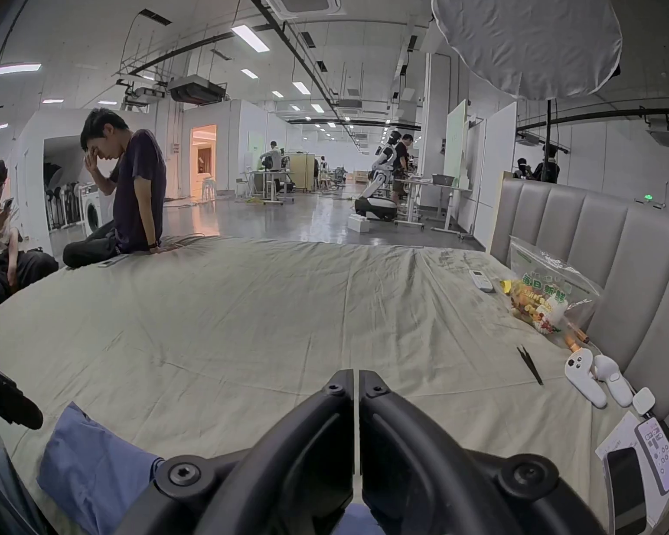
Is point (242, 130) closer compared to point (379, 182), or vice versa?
point (379, 182)

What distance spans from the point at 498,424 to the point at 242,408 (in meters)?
0.36

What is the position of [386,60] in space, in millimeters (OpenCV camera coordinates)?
(1272, -5675, 5068)

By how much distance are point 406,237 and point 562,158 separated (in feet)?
21.58

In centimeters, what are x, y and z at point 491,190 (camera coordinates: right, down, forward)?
(186.0, -92.6, 244.3)

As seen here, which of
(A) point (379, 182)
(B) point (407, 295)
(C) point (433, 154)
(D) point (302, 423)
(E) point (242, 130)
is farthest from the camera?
(E) point (242, 130)

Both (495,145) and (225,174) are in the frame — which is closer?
(495,145)

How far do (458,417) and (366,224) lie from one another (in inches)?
119.45

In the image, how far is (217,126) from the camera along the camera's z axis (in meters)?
5.88

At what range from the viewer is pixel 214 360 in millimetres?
368

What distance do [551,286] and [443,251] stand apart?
59.4 cm

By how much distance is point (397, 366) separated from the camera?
37.7 cm

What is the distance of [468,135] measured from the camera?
3246 millimetres

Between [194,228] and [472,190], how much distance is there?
4290 mm

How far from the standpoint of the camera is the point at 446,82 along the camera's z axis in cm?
426.0

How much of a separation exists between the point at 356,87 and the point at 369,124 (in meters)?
1.38

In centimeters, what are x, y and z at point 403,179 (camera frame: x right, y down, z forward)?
(115.3, -149.9, 387.8)

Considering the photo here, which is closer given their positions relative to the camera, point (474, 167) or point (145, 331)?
point (145, 331)

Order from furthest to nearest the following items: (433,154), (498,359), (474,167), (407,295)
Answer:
(433,154)
(474,167)
(407,295)
(498,359)

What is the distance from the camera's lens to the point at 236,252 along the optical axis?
2.878 feet

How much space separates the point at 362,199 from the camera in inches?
155.46

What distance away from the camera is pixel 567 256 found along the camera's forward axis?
1.524 ft

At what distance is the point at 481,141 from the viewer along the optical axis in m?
2.76
